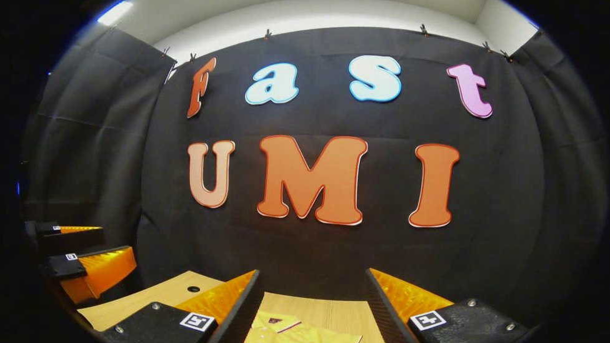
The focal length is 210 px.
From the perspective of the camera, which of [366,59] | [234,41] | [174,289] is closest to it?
[174,289]

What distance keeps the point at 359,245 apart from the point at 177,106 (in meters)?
1.036

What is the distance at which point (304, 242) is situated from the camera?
2.144ft

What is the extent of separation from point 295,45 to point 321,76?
28.1 centimetres

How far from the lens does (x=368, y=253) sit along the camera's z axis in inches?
23.61

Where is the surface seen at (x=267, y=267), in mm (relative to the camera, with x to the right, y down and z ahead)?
(-145, 409, 673)

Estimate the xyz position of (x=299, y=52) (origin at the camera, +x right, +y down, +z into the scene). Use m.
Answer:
(-0.028, -0.609, 0.757)

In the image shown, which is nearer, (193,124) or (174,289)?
(174,289)

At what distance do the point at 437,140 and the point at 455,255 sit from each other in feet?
1.583

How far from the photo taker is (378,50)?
67.0 centimetres

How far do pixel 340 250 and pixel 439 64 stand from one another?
3.105ft

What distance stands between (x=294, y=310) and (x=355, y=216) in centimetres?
41.8

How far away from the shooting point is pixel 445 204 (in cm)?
54.6

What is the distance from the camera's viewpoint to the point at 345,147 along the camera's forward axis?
653mm

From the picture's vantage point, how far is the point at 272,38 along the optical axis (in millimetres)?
805

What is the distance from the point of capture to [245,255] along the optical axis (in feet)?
2.296

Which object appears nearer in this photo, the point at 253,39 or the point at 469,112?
the point at 469,112

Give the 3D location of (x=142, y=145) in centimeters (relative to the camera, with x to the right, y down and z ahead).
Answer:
(-77.0, -15.5, 71.7)

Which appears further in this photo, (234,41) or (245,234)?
(234,41)

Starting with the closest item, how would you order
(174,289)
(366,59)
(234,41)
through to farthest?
1. (174,289)
2. (366,59)
3. (234,41)

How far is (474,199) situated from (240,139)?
92.5 cm

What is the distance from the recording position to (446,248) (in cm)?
53.5

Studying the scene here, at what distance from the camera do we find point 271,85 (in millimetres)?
765
